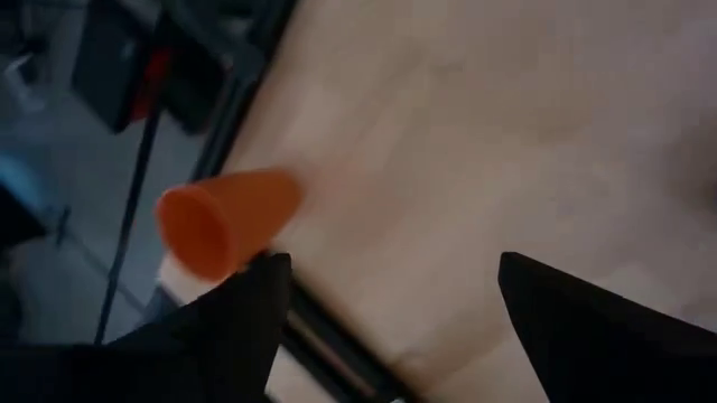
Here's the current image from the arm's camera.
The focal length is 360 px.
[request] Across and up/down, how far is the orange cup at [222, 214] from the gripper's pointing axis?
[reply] left by 10.2 centimetres, then down by 3.2 centimetres
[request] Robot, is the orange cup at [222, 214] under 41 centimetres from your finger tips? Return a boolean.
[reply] true
